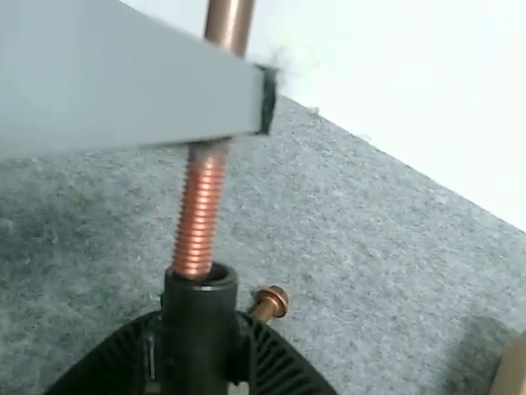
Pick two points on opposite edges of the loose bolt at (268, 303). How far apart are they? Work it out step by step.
Physical span ~ 2.1 cm
Endpoints: (254, 298), (288, 310)
Span in the image = sqrt((288 - 254)**2 + (310 - 298)**2) = 36 px
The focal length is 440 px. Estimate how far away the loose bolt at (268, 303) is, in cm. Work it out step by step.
Distance from the camera = focal length * physical span / span in the image = 440 * 2.1 / 36 = 25.7 cm
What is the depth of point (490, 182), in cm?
41.1
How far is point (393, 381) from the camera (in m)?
0.250
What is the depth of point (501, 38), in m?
0.361
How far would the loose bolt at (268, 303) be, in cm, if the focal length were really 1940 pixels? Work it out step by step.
Distance from the camera = focal length * physical span / span in the image = 1940 * 2.1 / 36 = 113.2 cm
